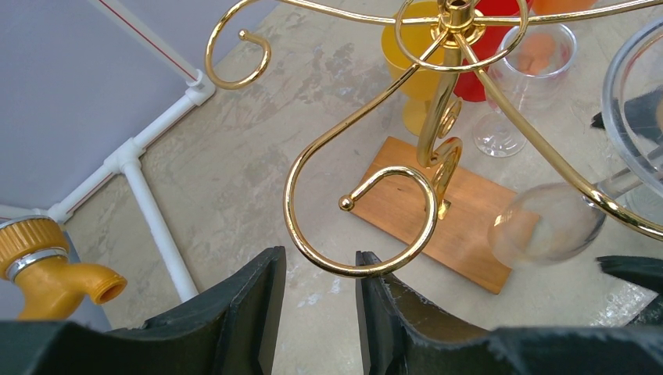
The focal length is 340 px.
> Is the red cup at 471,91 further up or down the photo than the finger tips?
The red cup at 471,91 is further up in the photo.
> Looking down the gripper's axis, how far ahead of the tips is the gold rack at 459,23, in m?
Looks like 0.070 metres.
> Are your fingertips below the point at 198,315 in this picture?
No.
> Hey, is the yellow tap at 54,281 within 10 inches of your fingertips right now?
yes
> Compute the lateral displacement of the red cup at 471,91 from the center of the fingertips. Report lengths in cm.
Roughly 19.5 centimetres right for the red cup at 471,91.
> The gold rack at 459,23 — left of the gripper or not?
no
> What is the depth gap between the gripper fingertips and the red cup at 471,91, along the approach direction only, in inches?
12.9 inches in the pointing direction.
